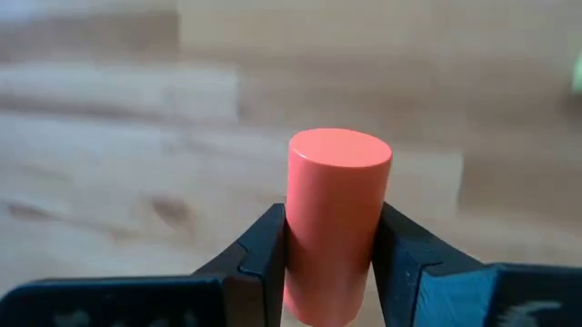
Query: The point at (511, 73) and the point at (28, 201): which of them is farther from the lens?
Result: The point at (28, 201), I'd say.
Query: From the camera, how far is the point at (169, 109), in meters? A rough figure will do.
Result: Depth: 0.23 meters.
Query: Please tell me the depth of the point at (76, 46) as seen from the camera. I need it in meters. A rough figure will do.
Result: 0.26 meters.
